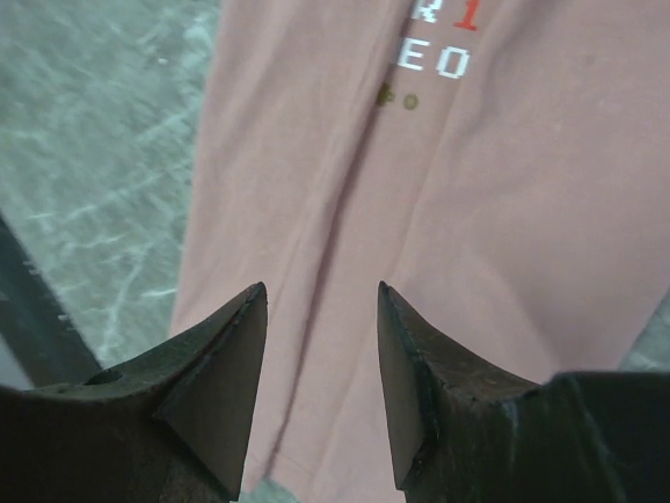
camera to the white lettering seen at 413,55 distance pls
A) 8.2 in B) 3.9 in
A) 8.2 in
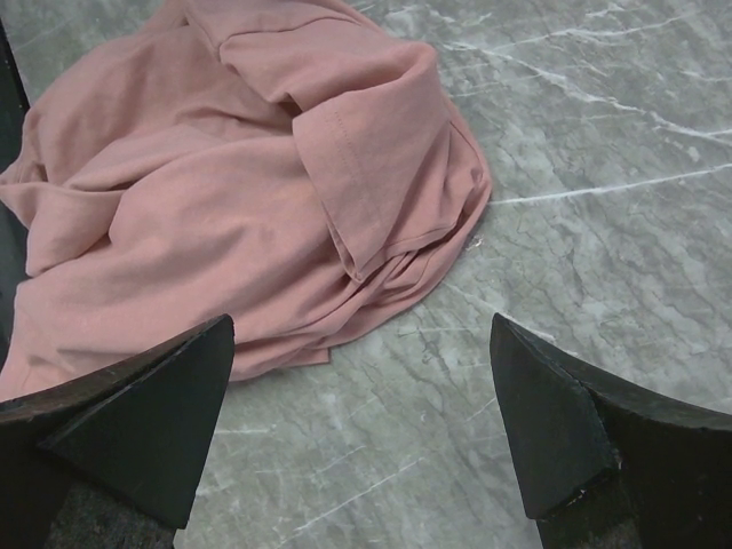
camera to the t-shirt seen at 229,184 distance pls
A) 26.5 in B) 44.7 in C) 9.3 in D) 15.7 in
C) 9.3 in
